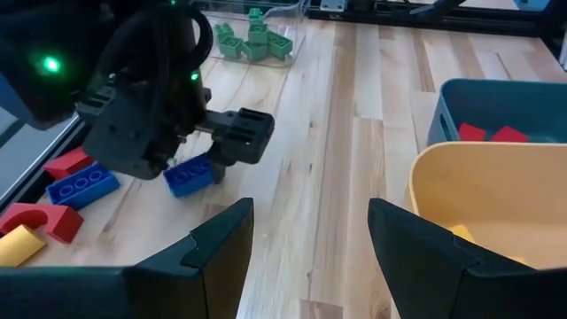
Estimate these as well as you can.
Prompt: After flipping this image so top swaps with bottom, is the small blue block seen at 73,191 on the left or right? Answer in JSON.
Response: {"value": "left"}

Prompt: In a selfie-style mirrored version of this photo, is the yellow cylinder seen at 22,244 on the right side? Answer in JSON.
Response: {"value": "yes"}

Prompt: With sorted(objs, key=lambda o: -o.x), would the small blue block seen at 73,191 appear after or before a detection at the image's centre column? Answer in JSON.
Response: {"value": "after"}

